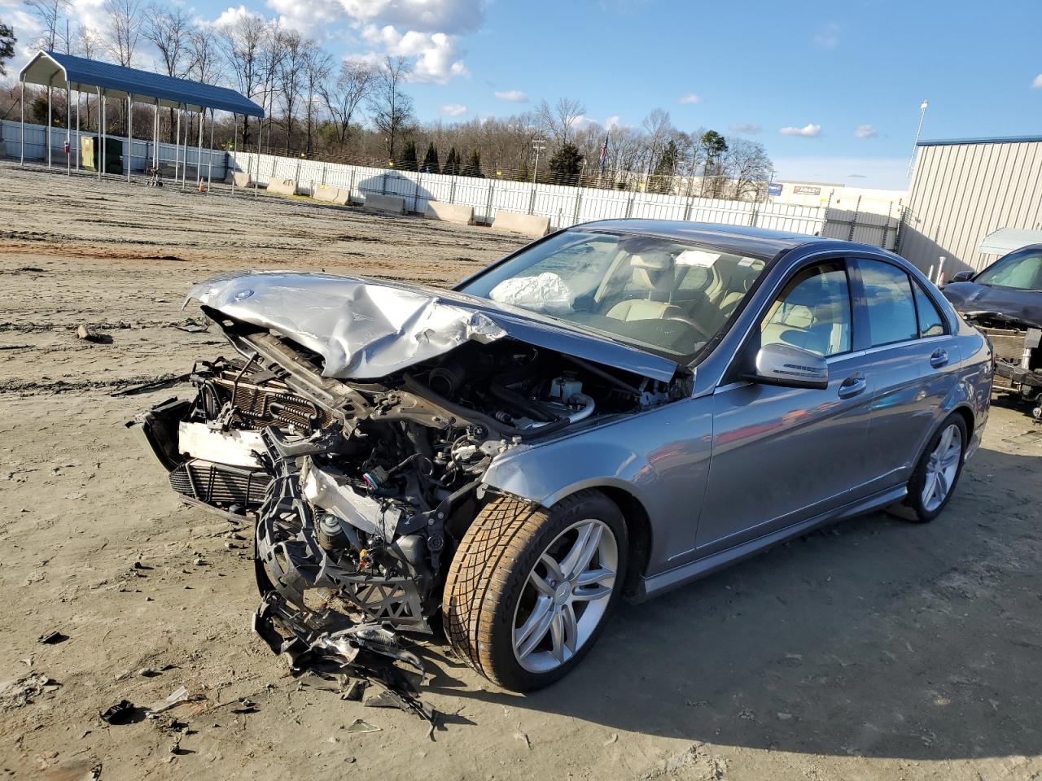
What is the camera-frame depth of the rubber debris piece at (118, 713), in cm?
269.9
